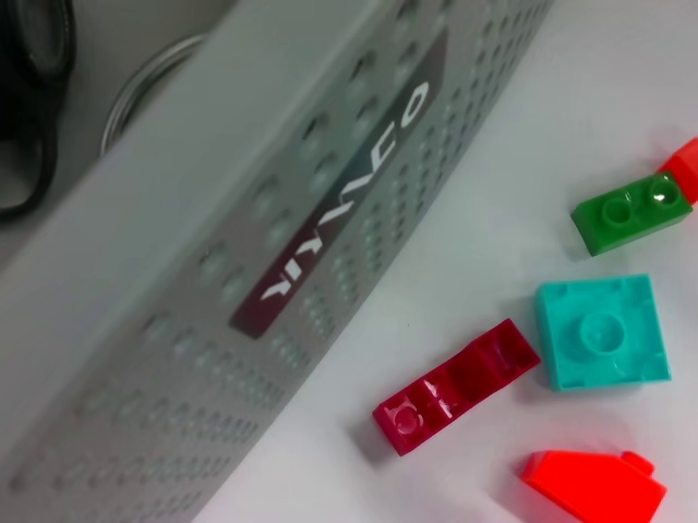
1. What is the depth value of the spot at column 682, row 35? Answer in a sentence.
The image puts the spot at column 682, row 35 at a depth of 9.0 inches.
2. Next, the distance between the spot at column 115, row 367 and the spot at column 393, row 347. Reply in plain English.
Straight-line distance, the spot at column 115, row 367 to the spot at column 393, row 347: 5.5 inches.
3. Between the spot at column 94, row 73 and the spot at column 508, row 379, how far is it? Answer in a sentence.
Going straight from the spot at column 508, row 379 to the spot at column 94, row 73 covers 6.7 inches.
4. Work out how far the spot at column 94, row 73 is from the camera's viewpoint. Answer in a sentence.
The depth of the spot at column 94, row 73 is 9.1 inches.
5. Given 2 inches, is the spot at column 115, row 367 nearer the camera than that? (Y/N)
N
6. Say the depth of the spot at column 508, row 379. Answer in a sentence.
Relative to the camera, the spot at column 508, row 379 sits at a depth of 7.5 inches.
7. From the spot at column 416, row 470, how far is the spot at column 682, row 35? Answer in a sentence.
The real-world distance between the spot at column 416, row 470 and the spot at column 682, row 35 is approximately 6.8 inches.
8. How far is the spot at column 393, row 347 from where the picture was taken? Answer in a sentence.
Measured from the camera, the spot at column 393, row 347 is 8.0 inches away.
